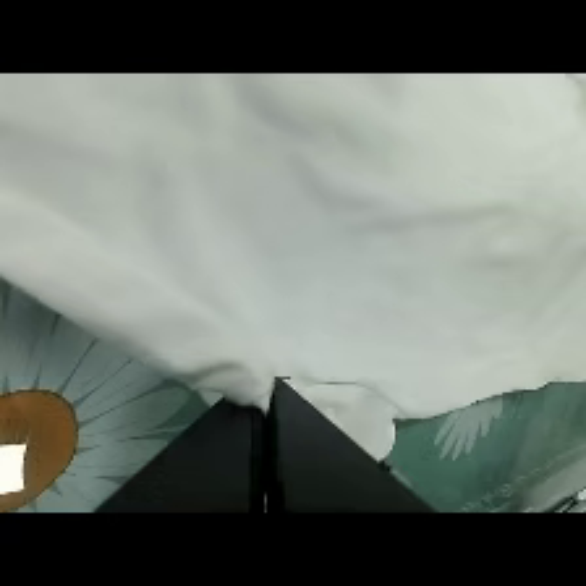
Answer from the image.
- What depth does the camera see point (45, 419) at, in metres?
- 0.182 m
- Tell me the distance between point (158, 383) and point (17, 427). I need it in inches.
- 1.9 in
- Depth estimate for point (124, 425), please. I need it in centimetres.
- 20.3 cm
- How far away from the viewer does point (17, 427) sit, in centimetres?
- 17.6 cm
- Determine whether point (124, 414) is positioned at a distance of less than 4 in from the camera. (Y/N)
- N
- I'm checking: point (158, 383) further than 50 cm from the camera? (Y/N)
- N
